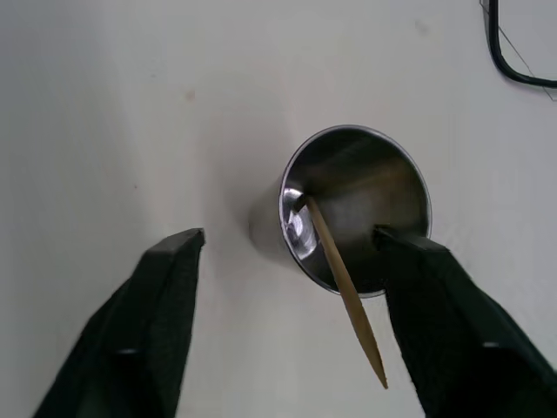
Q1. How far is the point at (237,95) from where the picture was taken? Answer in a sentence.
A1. In camera coordinates, the point at (237,95) has a depth of 220 millimetres.

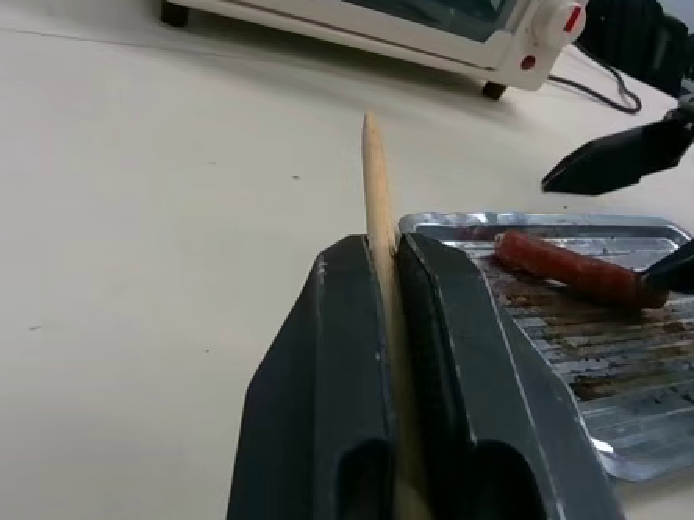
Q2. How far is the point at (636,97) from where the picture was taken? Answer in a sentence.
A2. In camera coordinates, the point at (636,97) has a depth of 804 millimetres.

